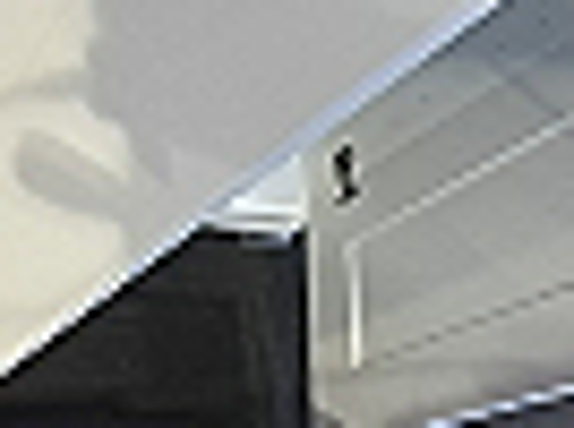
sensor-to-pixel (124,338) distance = 107 cm
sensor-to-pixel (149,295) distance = 112 cm
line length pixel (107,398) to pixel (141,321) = 12 cm
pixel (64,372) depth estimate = 100 cm
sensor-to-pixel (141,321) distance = 109 cm
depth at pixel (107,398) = 102 cm
